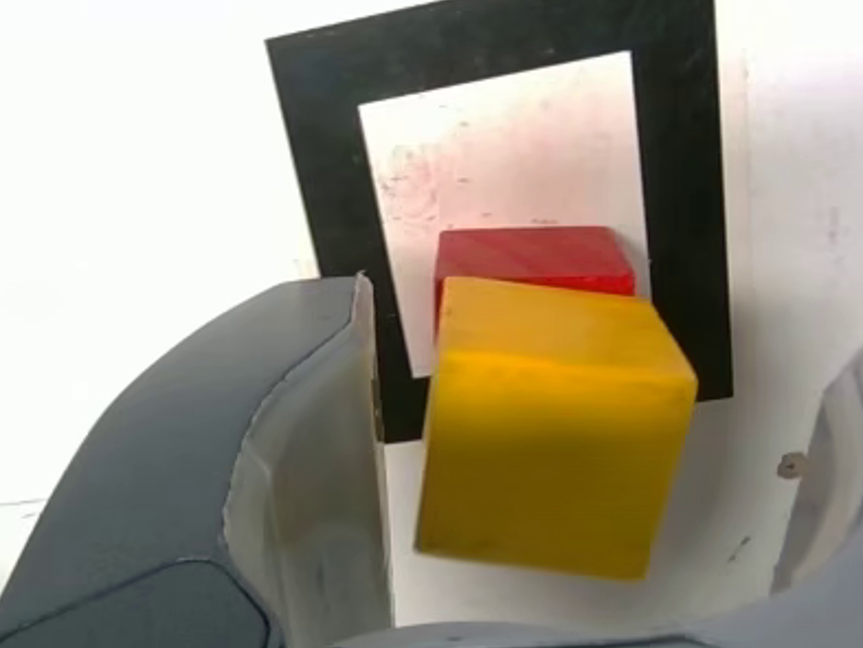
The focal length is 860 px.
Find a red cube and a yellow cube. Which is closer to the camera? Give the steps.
Red cube: pixel (532, 253), depth ≈ 18.6 cm
Yellow cube: pixel (554, 429), depth ≈ 13.6 cm
Comparison: 13.6 < 18.6
Closer: yellow cube
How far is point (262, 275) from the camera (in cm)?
21.7
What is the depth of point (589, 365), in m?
0.13
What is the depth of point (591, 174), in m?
0.20
